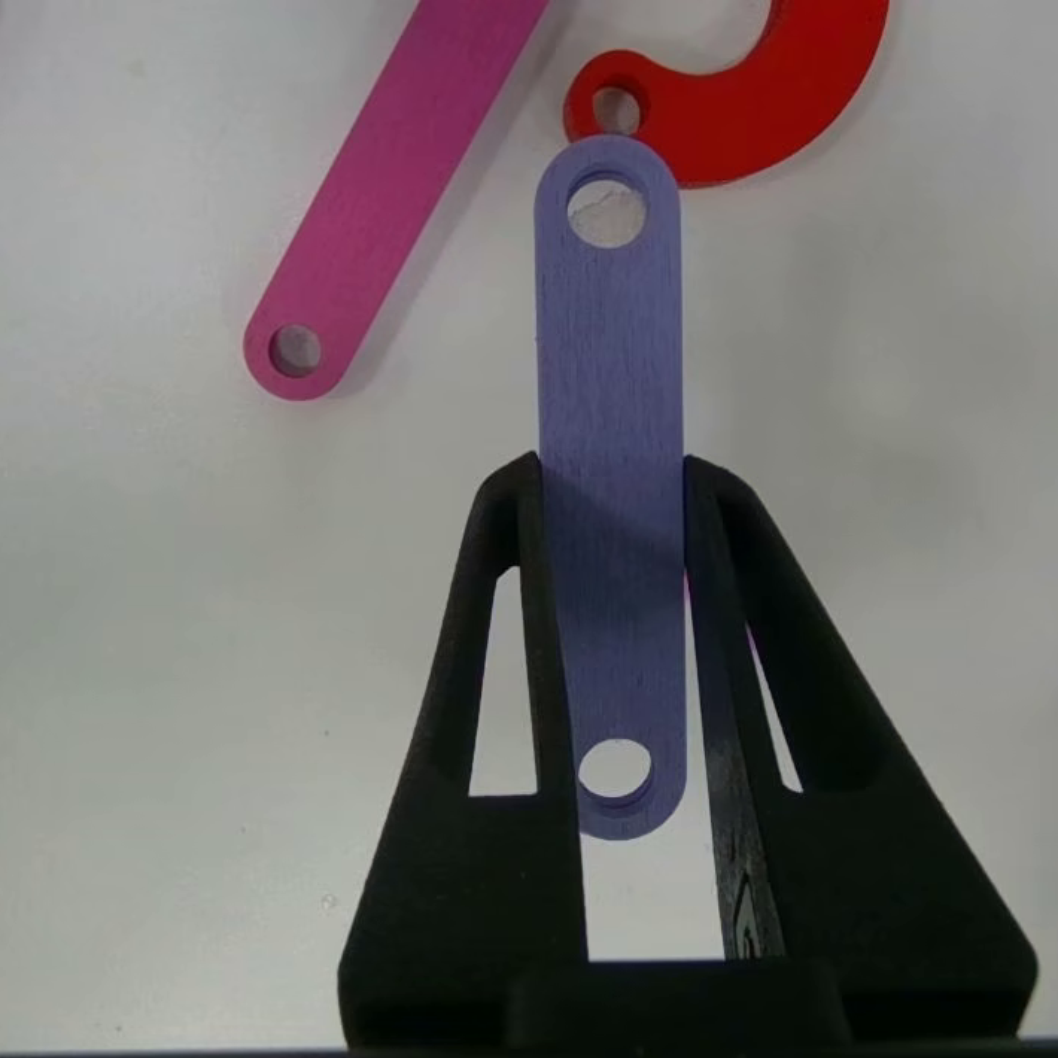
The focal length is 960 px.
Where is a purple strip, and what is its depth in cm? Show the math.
Location: (610, 374)
Edge pixels: (542, 488), (683, 486)
Size in the image = √((683 − 542)² + (488 − 486)²) = 141 px
Actual size ≈ 1.8 cm
Depth = focal length × actual size / size in the image = 960 × 1.8 / 141 = 12.3 cm
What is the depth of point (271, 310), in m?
0.163
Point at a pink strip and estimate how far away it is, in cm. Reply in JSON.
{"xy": [391, 179], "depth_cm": 16.2}
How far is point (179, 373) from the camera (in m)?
0.168
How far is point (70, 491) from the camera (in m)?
0.169
